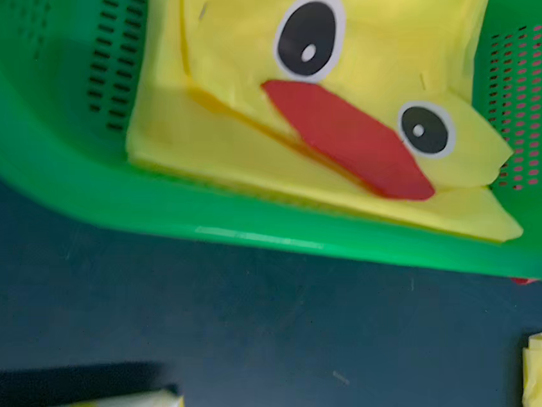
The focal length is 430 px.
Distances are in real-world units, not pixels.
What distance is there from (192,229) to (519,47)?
1.015 feet

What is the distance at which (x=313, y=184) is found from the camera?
0.691ft

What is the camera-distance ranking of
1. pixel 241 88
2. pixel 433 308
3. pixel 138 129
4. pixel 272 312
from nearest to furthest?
1. pixel 138 129
2. pixel 241 88
3. pixel 272 312
4. pixel 433 308

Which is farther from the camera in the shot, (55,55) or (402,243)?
(55,55)

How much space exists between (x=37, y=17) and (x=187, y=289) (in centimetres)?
14.3

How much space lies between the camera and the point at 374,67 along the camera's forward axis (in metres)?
0.291

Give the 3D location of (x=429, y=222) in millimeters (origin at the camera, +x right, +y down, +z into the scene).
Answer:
(87, 10, 224)

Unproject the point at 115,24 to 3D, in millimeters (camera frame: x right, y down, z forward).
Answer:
(-79, -89, 241)

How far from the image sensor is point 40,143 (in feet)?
0.484

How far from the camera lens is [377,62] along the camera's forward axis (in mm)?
292

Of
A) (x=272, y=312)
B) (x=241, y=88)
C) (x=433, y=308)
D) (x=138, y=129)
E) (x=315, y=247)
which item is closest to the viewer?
(x=315, y=247)

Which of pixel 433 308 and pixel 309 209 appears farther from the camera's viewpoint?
pixel 433 308

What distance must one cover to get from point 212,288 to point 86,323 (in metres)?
0.063

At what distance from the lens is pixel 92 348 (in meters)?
0.241

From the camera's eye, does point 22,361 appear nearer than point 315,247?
No

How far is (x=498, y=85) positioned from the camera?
0.332 meters

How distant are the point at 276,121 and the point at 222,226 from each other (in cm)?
9.1

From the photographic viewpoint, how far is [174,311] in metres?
0.256

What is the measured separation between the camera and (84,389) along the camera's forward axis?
0.240m

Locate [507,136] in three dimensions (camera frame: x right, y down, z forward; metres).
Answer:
(0.195, -0.051, 0.324)

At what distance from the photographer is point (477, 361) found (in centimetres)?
35.2

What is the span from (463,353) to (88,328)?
0.278 m

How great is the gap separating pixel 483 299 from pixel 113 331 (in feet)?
0.944
